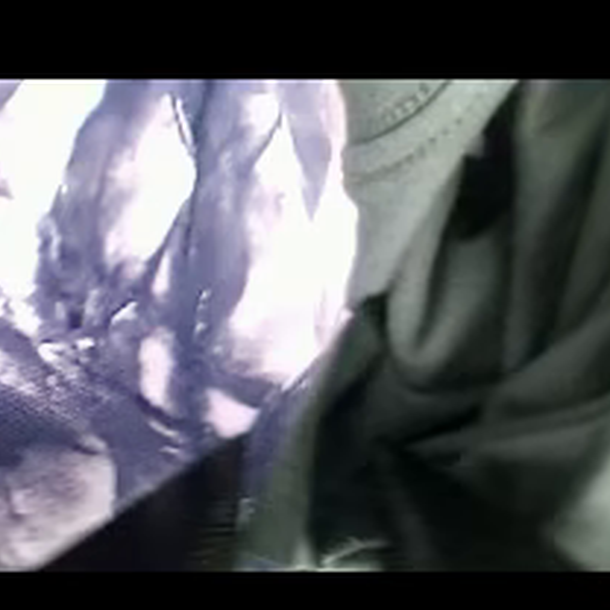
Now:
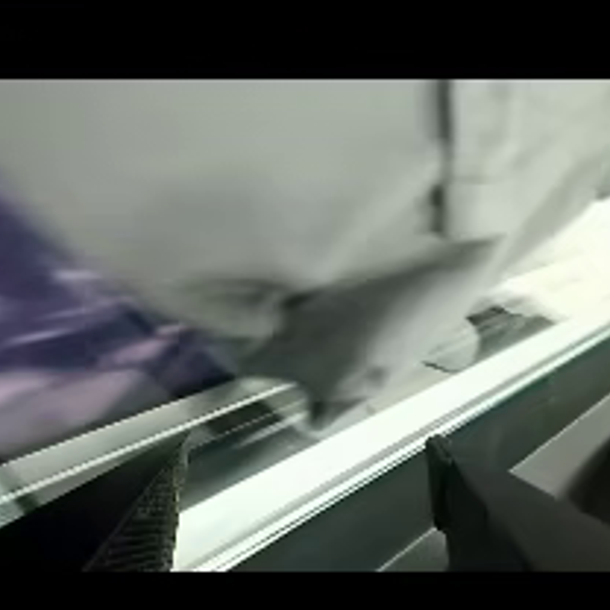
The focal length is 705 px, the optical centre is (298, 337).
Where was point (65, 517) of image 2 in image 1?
on the gripper
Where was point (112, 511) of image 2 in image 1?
on the gripper
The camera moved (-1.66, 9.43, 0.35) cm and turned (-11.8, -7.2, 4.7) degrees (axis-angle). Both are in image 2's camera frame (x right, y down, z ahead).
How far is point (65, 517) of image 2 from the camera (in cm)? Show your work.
Match in image 1: it moves with the camera, so can't triangulate
Depth ≈ 8.6 cm
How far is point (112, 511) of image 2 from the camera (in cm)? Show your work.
Match in image 1: it moves with the camera, so can't triangulate
Depth ≈ 8.9 cm
